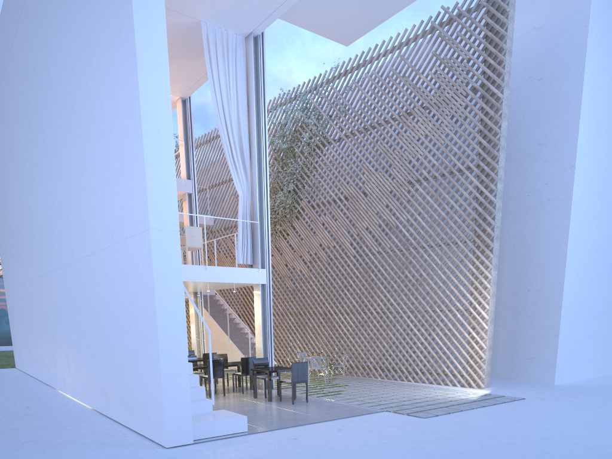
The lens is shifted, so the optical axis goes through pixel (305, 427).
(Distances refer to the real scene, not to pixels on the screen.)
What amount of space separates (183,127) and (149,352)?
4.89 m

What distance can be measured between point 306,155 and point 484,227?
10.3ft

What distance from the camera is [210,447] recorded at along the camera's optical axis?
333cm

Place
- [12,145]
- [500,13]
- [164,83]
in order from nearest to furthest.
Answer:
[164,83] < [500,13] < [12,145]

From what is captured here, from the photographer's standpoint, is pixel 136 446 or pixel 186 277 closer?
pixel 136 446

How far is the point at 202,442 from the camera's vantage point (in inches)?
136

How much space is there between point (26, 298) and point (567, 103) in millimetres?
7376

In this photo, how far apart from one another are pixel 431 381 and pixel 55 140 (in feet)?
16.1

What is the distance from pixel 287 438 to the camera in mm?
3548

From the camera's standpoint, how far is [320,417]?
13.9ft

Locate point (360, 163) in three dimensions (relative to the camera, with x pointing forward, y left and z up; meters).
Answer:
(6.52, -0.72, 3.50)

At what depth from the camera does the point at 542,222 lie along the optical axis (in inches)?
233

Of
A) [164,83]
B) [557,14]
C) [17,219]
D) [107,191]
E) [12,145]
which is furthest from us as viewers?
[17,219]

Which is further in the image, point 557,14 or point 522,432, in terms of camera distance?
point 557,14

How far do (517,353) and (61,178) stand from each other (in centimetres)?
551

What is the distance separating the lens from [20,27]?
16.4 feet

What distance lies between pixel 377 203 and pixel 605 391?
3607mm

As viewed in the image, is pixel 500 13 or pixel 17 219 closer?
pixel 500 13

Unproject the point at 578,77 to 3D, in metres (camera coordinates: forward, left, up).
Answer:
(5.40, -2.99, 3.84)

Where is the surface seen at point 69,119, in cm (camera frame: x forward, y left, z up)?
(405, 195, 254)

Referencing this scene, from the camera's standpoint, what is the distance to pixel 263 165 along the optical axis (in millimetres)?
5411

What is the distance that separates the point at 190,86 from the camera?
20.5 ft

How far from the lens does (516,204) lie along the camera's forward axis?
615 cm
